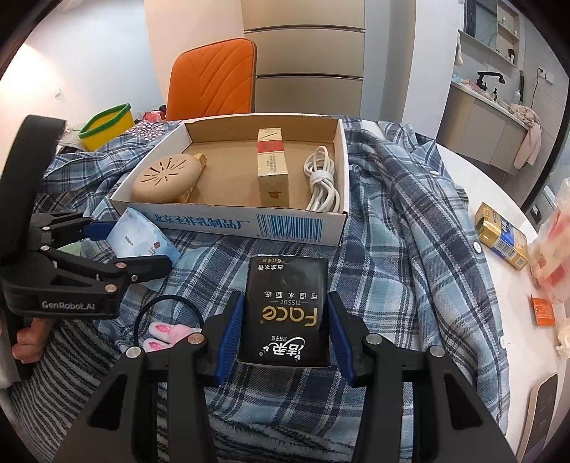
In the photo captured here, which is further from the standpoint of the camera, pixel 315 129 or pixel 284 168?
pixel 315 129

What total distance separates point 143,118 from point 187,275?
10.347 feet

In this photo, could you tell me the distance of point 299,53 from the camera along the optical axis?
0.69 metres

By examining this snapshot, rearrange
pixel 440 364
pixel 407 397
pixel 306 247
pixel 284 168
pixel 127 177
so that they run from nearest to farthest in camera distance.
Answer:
pixel 440 364
pixel 407 397
pixel 284 168
pixel 306 247
pixel 127 177

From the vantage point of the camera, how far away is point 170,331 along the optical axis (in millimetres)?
115

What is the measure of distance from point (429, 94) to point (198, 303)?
4.138ft

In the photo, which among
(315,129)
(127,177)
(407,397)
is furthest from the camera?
(315,129)

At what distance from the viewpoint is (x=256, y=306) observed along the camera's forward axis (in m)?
0.11

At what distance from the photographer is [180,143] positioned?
0.942ft

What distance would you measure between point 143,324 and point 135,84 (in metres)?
3.36

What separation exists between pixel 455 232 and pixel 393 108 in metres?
1.26

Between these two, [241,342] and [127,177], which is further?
[127,177]

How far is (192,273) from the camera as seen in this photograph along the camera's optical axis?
15.9 cm

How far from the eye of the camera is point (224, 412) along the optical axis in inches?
3.99

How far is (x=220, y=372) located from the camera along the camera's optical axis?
0.06 m

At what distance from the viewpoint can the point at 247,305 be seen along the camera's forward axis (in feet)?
0.37

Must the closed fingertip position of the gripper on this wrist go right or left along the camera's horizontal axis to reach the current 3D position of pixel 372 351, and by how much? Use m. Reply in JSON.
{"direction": "right", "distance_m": 0.031}

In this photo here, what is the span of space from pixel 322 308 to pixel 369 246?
8.7cm

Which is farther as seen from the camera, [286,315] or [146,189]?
[146,189]

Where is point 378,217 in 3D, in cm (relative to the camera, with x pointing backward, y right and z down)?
(-18.4, 8.4, -2.0)

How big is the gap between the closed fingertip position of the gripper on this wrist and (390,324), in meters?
0.08

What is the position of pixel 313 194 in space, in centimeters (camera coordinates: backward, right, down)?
(-20.2, 2.7, -4.3)

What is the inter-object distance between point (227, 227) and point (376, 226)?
12.8 cm

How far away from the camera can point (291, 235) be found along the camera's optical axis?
6.91 inches

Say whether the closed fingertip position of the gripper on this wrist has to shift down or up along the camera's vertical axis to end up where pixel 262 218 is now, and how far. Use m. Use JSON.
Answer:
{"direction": "up", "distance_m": 0.053}

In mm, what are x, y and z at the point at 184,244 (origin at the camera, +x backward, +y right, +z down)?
(-189, -94, 4)

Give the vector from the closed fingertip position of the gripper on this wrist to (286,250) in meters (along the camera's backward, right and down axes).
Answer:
(-0.046, 0.000, -0.028)
